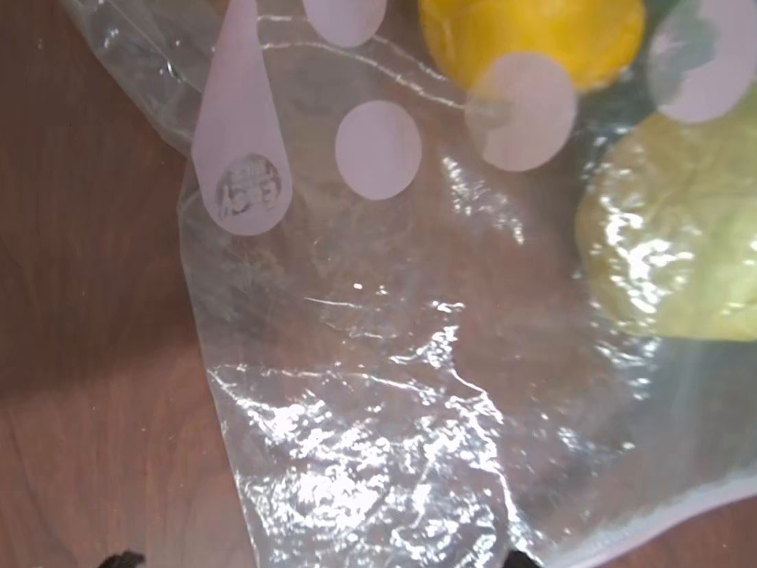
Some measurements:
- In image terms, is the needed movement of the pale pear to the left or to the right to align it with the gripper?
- left
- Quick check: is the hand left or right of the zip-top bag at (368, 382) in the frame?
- left
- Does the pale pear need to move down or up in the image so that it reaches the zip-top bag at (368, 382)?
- down
